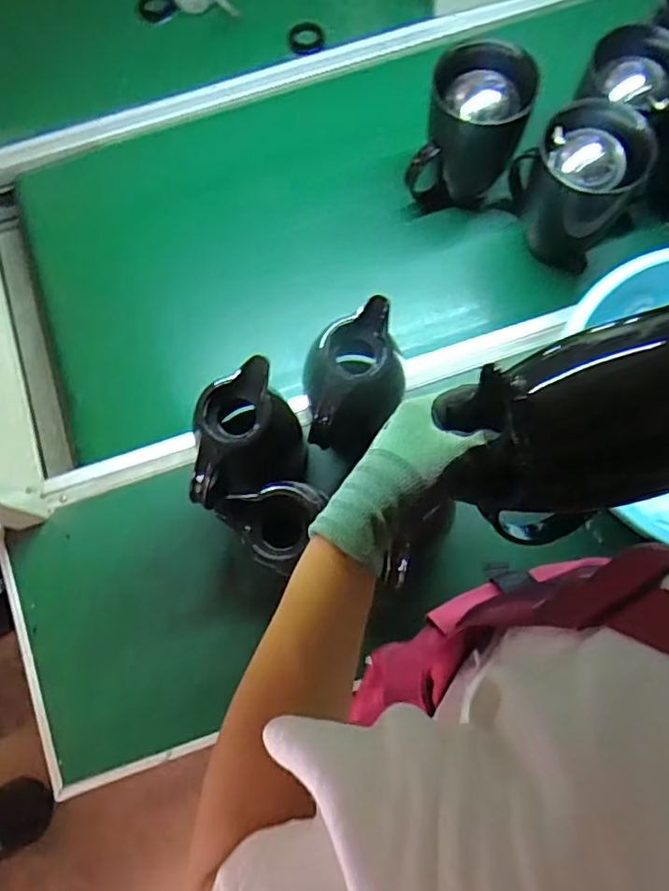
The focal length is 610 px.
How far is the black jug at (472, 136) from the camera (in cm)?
82.7
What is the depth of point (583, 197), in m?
0.744
